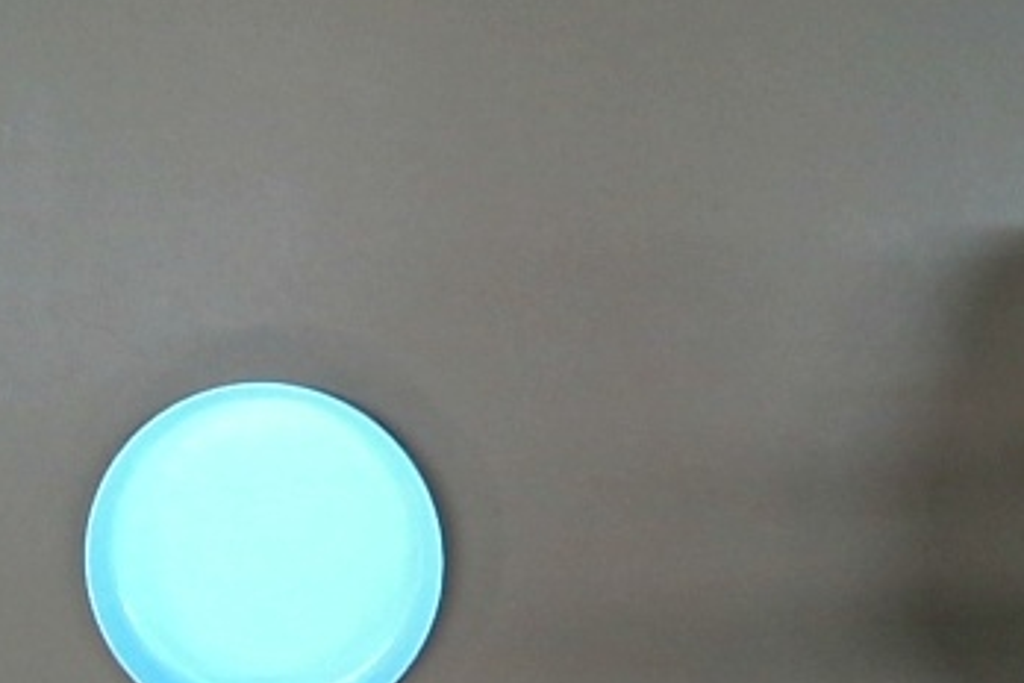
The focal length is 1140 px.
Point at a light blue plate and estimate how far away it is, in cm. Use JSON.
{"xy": [260, 522], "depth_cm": 60.3}
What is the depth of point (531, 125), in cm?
58.7
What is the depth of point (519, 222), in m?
0.591
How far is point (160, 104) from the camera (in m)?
0.587
